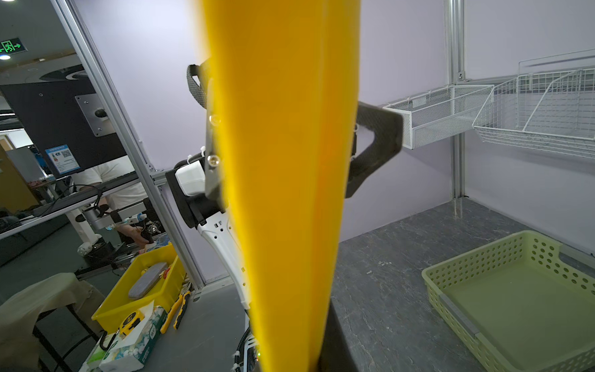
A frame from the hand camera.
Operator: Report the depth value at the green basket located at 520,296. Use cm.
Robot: 47.9 centimetres
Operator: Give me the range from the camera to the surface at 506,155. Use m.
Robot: 0.670 metres
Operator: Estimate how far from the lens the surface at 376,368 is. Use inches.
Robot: 17.6 inches
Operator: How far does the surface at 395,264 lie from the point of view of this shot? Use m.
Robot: 0.654 metres
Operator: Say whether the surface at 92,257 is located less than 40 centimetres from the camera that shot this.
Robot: no
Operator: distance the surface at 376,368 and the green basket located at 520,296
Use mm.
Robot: 343 millimetres
